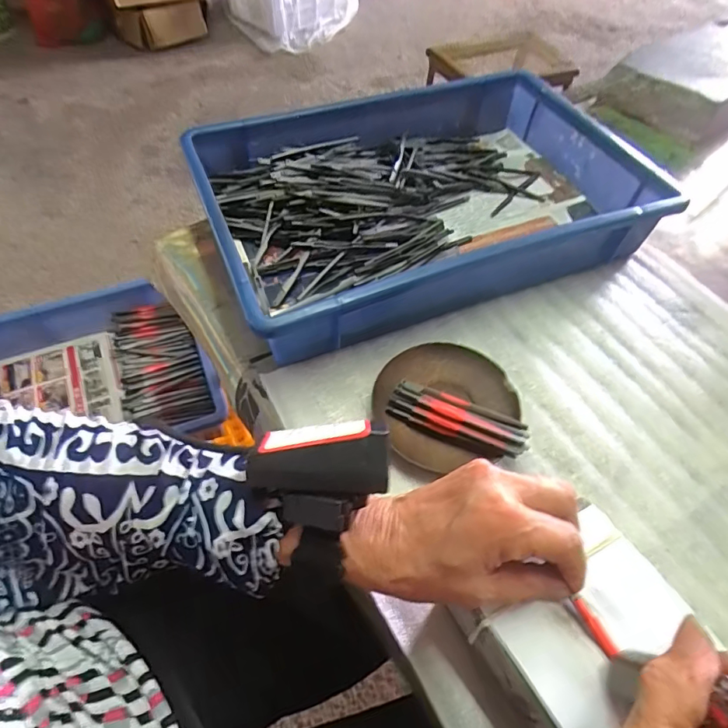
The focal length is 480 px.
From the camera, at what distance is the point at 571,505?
0.820 feet

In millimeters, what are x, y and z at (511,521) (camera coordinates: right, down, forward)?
(68, 73, 222)

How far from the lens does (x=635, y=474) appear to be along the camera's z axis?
0.369 metres

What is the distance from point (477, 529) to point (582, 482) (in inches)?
7.09

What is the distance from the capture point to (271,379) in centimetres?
41.0

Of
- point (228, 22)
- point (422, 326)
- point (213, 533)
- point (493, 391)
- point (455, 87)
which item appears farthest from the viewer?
point (228, 22)

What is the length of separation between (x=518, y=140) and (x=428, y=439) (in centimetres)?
46.4

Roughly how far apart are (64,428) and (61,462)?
2.2cm

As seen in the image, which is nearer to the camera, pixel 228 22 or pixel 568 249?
pixel 568 249

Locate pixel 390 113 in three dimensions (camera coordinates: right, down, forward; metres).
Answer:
(0.029, -0.280, 0.540)

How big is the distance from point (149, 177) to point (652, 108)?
134.2 cm

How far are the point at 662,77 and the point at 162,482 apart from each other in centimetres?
78.6

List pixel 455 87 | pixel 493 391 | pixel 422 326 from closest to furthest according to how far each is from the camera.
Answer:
pixel 493 391 → pixel 422 326 → pixel 455 87

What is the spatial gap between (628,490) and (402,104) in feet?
1.475

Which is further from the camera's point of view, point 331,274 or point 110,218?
point 110,218

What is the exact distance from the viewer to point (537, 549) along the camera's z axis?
0.226 m

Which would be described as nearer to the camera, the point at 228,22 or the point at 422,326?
the point at 422,326

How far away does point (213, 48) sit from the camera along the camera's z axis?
1923 millimetres

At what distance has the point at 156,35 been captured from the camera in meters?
1.922

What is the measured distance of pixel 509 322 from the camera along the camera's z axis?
44.9 centimetres

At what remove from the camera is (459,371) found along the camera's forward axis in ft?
1.350

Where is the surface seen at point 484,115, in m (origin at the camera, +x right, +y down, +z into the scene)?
(0.154, -0.318, 0.618)

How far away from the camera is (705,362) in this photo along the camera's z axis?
0.430 meters
